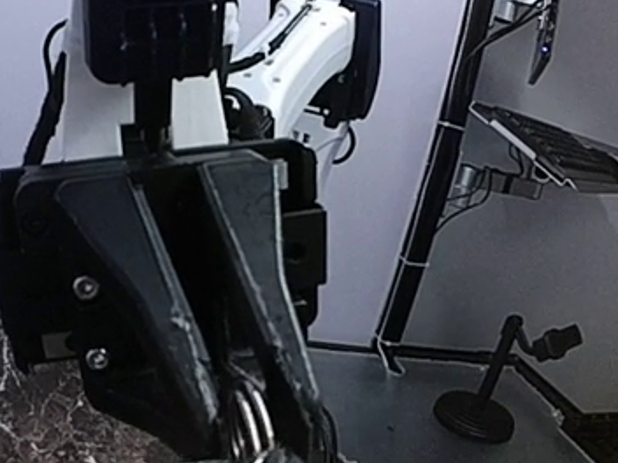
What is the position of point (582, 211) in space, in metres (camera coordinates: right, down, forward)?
(0.562, -0.030, 1.157)

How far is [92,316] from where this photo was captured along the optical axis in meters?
0.15

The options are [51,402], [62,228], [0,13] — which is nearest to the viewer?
[62,228]

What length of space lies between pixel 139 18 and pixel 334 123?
39.5 cm

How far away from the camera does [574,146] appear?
90.3 cm

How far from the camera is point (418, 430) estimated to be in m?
0.71

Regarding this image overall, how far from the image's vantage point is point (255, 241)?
14.0 centimetres

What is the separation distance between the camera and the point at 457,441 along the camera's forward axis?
0.70 metres

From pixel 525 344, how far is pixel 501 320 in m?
0.47

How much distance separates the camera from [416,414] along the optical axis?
747mm

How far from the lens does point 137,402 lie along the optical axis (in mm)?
145

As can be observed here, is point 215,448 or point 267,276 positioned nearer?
point 215,448

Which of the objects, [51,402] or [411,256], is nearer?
[51,402]

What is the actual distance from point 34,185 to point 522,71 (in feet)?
3.31

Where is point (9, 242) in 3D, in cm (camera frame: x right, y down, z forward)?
(-8.2, 0.5, 15.1)

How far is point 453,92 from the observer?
2.638ft

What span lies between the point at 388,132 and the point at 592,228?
2.051ft
